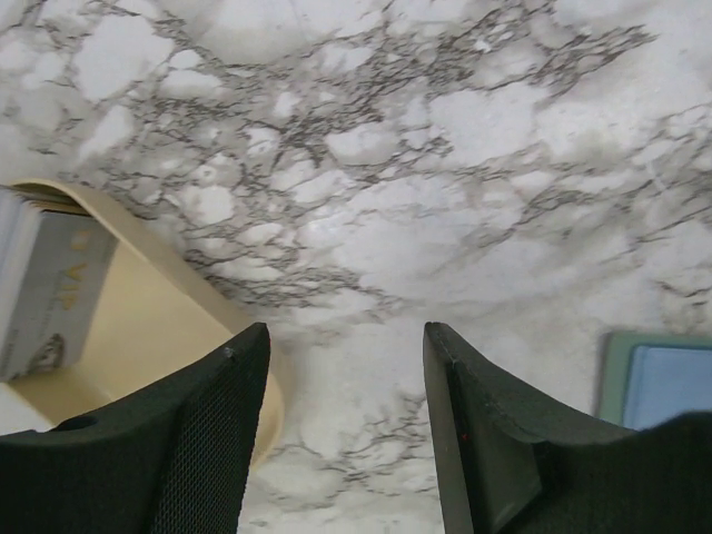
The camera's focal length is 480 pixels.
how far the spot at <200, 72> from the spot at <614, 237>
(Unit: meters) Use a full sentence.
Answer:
In the real scene, the spot at <200, 72> and the spot at <614, 237> are separated by 0.25 m, point to point.
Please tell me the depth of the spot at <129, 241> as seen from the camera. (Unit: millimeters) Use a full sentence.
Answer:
The distance from the camera to the spot at <129, 241> is 236 mm.
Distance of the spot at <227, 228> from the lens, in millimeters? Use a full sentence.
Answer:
The spot at <227, 228> has a depth from the camera of 276 mm.
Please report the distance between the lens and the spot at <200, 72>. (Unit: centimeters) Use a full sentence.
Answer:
The spot at <200, 72> has a depth from the camera of 27 cm.
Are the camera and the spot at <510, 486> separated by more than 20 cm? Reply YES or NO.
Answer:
NO
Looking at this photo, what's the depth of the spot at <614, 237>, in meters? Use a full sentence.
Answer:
From where the picture was taken, the spot at <614, 237> is about 0.26 m away.
